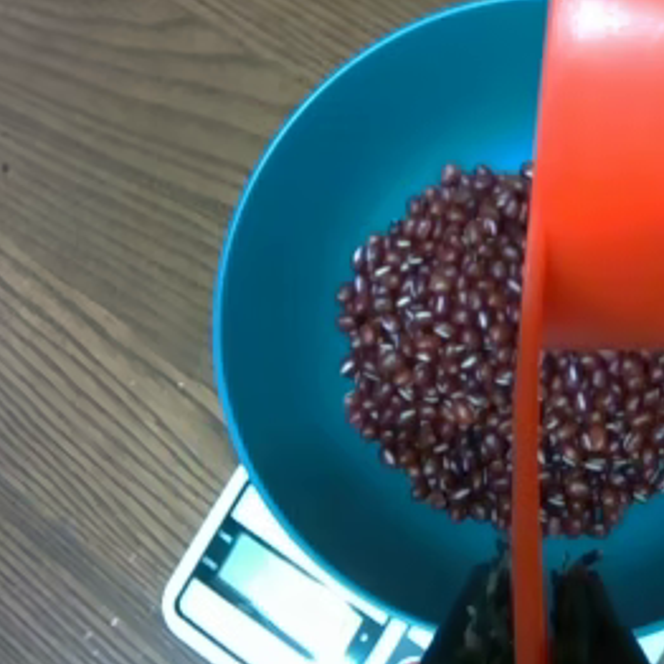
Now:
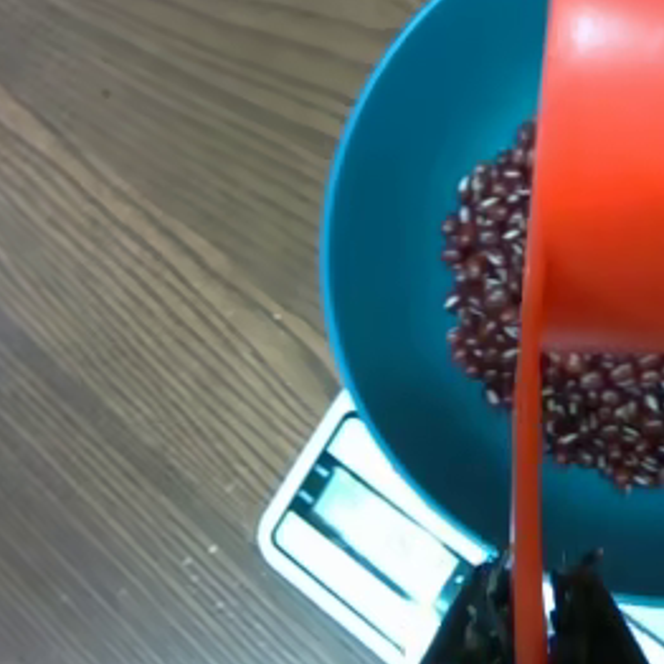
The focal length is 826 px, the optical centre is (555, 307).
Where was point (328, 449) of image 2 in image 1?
[231, 515]
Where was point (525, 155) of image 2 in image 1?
[417, 226]
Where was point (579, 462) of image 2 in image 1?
[473, 516]
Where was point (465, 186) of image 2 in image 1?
[359, 256]
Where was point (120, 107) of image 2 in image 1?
[20, 181]
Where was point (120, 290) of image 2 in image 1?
[19, 362]
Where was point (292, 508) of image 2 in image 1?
[196, 575]
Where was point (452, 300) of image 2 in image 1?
[348, 365]
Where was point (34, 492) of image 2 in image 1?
out of view
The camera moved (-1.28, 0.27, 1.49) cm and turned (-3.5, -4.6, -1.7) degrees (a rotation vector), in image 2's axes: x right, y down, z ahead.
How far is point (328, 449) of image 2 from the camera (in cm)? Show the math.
In image 1: (231, 515)
Lens distortion: small
Corrected for the turn = (231, 515) rotated by (3.5, 4.6, 1.7) degrees = (304, 449)
Disparity in x = 304 − 328 = -24 px
Pixels from centre = 304 − 555 = -251 px
Depth = (focal length × move right − pixels from centre × move ahead) / disparity = (826 × (-1.28) − (-251) × 1.49) / (-24) = (-1057.28 − (-373.99)) / (-24) = -683.29 / (-24) = 28.5 cm
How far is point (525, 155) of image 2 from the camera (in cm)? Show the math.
In image 1: (417, 226)
Lens distortion: small
Corrected for the turn = (417, 226) rotated by (3.5, 4.6, 1.7) degrees = (487, 173)
Disparity in x = 487 − 525 = -38 px
Pixels from centre = 487 − 555 = -68 px
Depth = (focal length × move right − pixels from centre × move ahead) / disparity = (826 × (-1.28) − (-68) × 1.49) / (-38) = (-1057.28 − (-101.32)) / (-38) = -955.96 / (-38) = 25.2 cm
